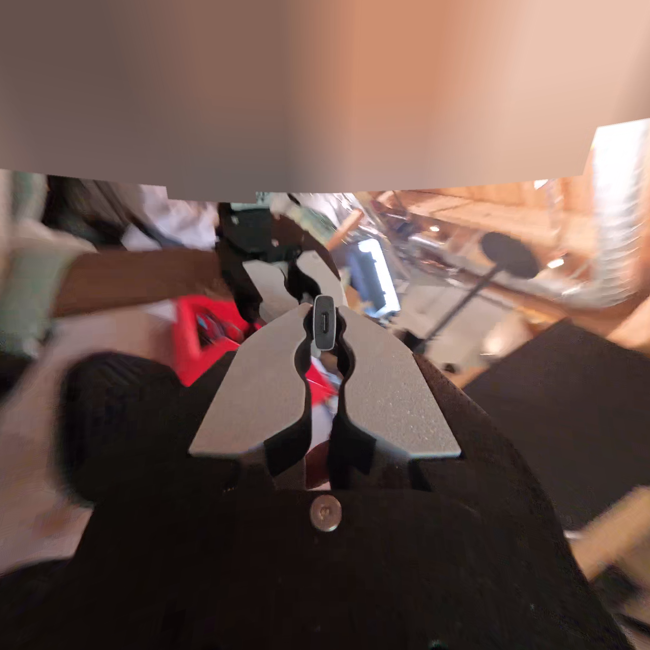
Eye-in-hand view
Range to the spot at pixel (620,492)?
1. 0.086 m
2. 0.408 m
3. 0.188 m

2

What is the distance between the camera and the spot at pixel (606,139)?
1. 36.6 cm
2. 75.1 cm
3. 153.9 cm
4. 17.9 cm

3

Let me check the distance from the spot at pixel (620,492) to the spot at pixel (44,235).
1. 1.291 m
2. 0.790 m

2

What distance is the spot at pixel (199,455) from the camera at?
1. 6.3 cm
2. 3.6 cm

1

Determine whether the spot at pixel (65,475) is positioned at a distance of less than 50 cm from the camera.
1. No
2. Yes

2

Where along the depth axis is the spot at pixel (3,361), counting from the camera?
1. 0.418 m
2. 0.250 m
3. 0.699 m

2

